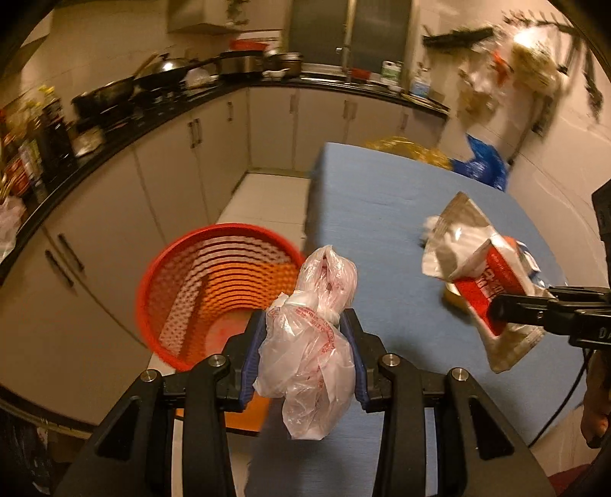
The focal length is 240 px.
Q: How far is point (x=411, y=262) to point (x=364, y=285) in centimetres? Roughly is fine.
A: 9
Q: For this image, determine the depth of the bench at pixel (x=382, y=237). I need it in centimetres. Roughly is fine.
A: 33
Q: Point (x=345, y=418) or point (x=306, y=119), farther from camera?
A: point (x=306, y=119)
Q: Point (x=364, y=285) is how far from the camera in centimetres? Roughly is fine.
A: 27
